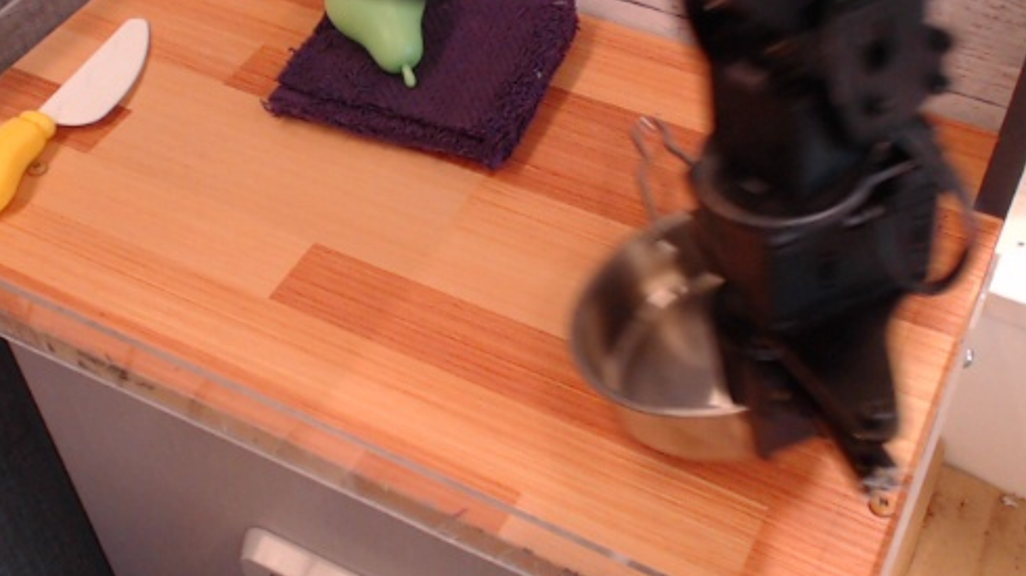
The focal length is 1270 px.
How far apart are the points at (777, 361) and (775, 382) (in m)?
0.006
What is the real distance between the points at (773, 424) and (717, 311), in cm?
3.4
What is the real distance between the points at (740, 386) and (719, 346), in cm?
1.7
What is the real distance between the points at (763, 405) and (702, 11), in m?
0.114
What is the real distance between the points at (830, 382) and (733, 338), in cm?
5.0
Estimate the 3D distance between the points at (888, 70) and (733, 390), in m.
0.135
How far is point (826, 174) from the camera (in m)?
0.286
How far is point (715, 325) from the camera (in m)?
0.357
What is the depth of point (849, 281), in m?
0.317
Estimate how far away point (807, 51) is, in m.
0.269
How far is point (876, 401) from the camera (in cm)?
29.9
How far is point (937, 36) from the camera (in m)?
0.271
